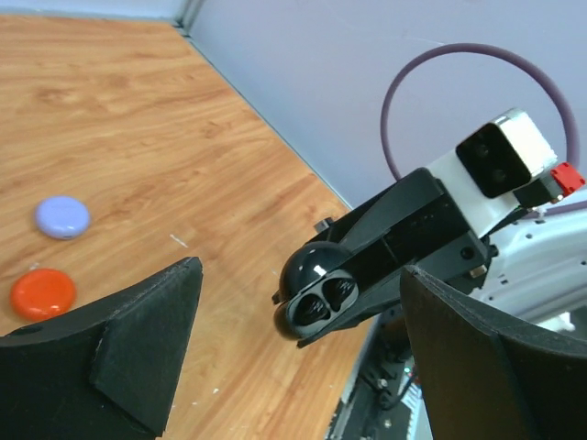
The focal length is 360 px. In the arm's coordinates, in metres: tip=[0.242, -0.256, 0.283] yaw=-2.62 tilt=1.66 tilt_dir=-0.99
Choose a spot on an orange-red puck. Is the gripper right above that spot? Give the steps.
Orange-red puck: pixel (43, 293)
Where the gripper would land: (122, 429)
Gap right in the picture ≈ -0.107 m
Gap up in the picture ≈ 0.085 m
Picture right, in the arm's axes = (cos(yaw), sin(yaw)) = (cos(-2.62), sin(-2.62)) = (-0.867, -0.498)
Picture up, in the arm's axes = (-sin(yaw), cos(yaw)) = (0.498, -0.867)
Move = gap right · picture right + gap up · picture up = -0.107 · (-0.867, -0.498) + 0.085 · (0.498, -0.867) = (0.135, -0.020) m
New position = tip + move = (0.242, -0.256) + (0.135, -0.020) = (0.377, -0.276) m
Distance to move = √(0.135² + (-0.020)²) = 0.136 m
Lined up (within 0.02 m)? 0.136 ≥ 0.02, so no
